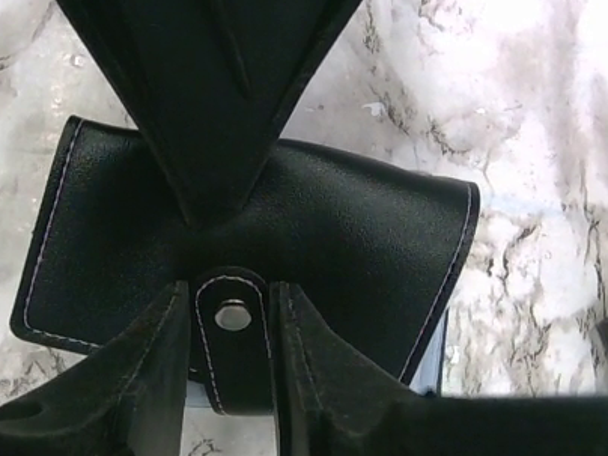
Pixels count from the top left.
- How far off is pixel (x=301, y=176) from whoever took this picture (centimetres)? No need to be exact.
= 15
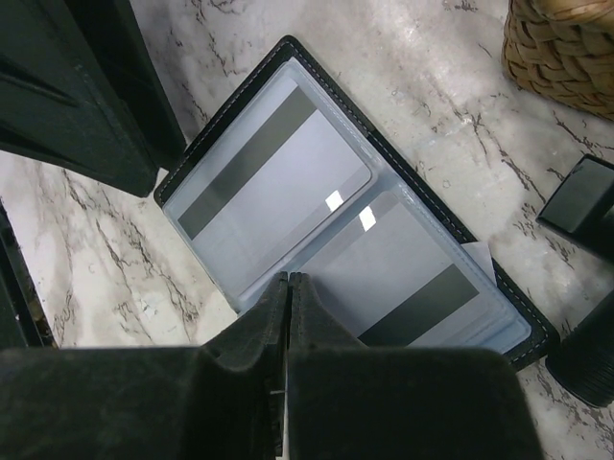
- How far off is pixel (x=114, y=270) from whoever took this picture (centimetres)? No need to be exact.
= 21
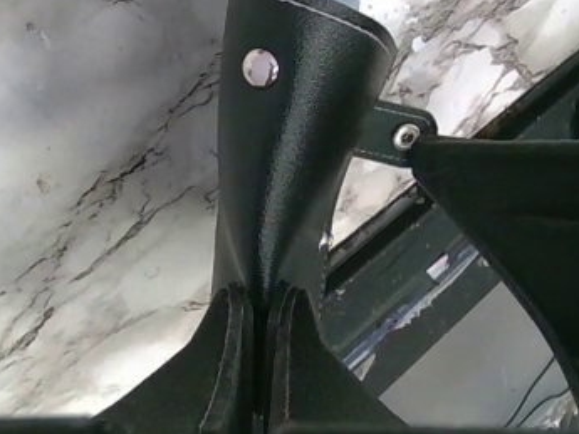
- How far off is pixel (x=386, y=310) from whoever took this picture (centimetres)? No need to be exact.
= 36
